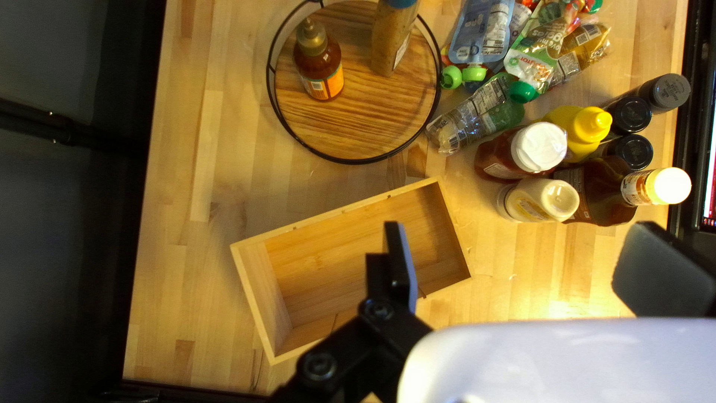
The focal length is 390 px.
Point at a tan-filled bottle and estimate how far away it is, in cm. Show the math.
Pixel: (389, 44)
Endpoints: (371, 31), (408, 39)
Apparent size = √((408 - 371)² + (39 - 31)²) = 38 px
Actual size ≈ 4.3 cm
Depth = focal length × actual size / apparent size = 390 × 4.3 / 38 = 44.1 cm
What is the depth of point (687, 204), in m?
0.56
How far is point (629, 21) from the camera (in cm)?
56.9
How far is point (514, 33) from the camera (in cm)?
53.5
